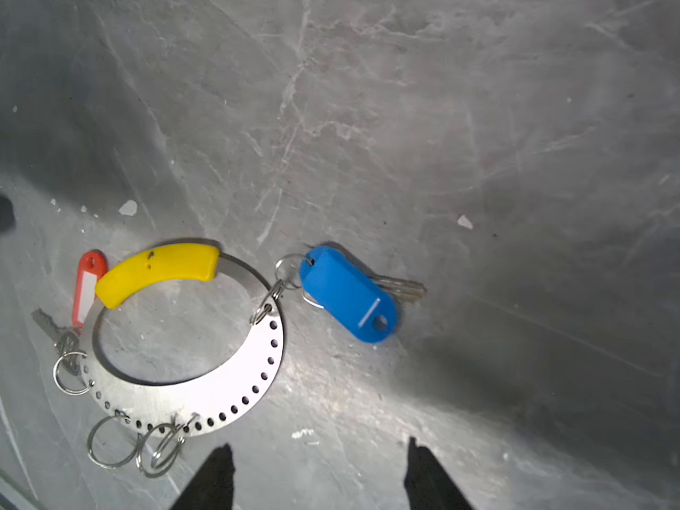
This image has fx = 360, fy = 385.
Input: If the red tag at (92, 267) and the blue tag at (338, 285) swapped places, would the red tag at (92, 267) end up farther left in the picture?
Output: no
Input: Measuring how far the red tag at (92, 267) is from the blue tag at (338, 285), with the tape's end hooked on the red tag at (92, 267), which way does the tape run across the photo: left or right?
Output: right
